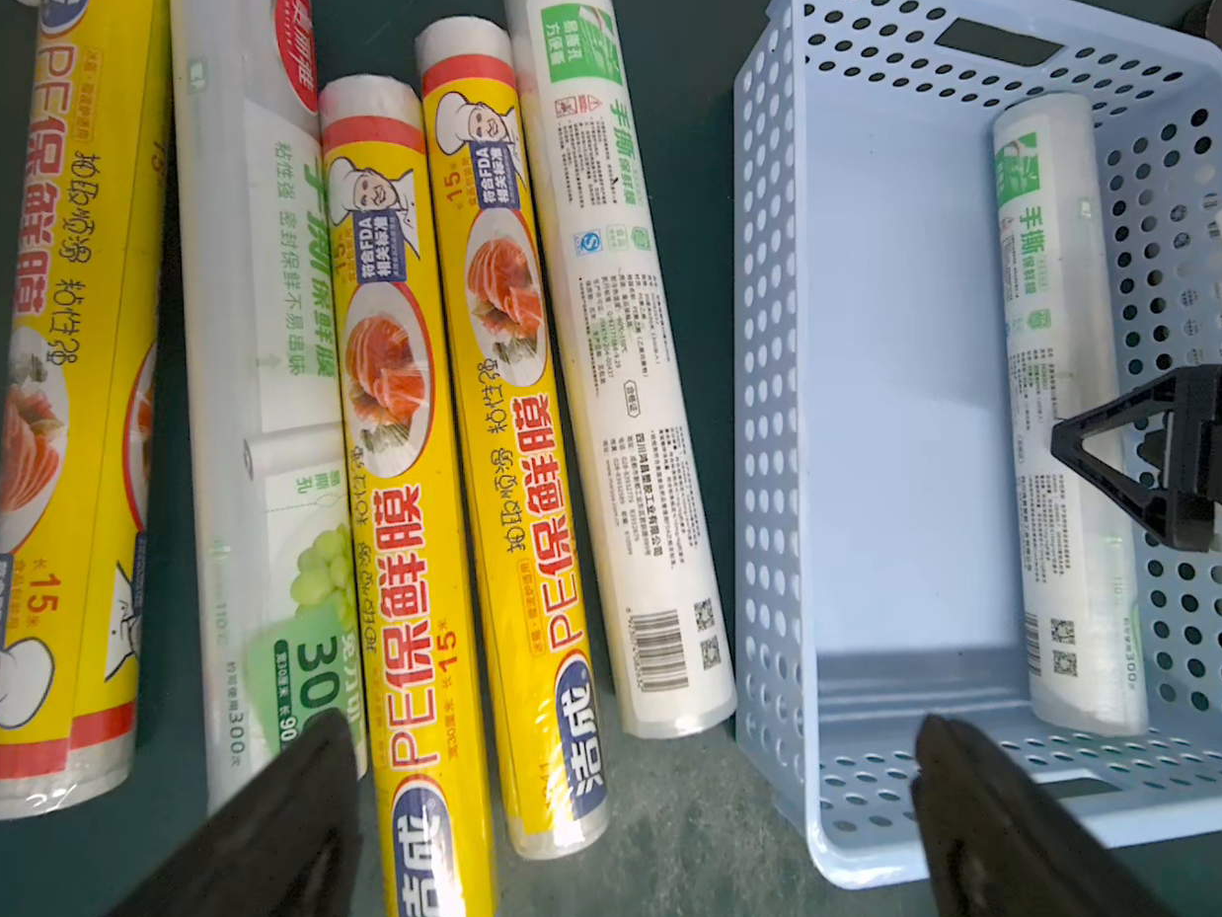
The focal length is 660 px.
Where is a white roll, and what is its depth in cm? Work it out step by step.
Pixel: (1061, 344)
Opposite edges: (1043, 96), (1091, 731)
Apparent size = √((1091 − 1043)² + (731 − 96)²) = 637 px
Actual size ≈ 29.0 cm
Distance = focal length × actual size / apparent size = 660 × 29.0 / 637 = 30.0 cm
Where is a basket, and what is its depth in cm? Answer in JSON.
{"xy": [896, 52], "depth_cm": 32.8}
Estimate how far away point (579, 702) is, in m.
0.24
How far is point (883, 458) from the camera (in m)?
0.33
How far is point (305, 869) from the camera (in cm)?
7.9
